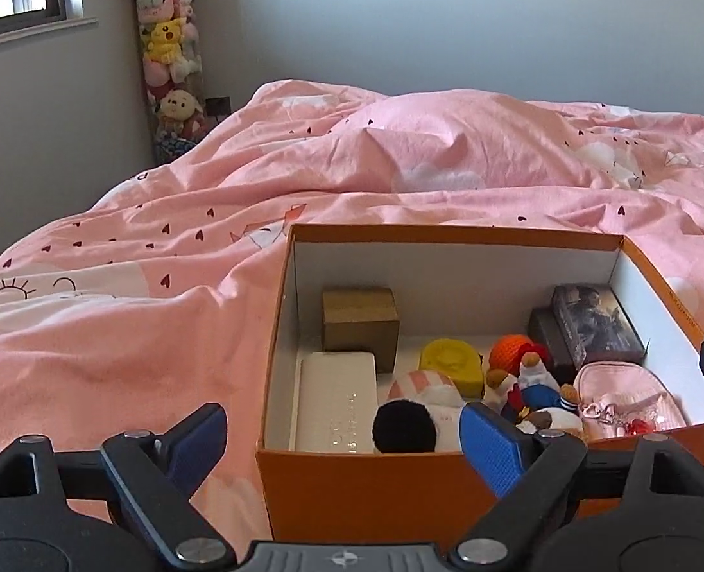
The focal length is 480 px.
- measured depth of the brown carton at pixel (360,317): 14.5 in
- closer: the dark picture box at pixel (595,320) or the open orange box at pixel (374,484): the open orange box
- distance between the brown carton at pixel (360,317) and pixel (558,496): 11.7 in
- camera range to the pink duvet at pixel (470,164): 26.6 in
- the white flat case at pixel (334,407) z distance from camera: 13.2 in
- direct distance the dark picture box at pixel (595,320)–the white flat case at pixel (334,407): 9.0 in
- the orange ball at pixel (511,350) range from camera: 14.4 in
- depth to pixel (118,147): 69.4 in
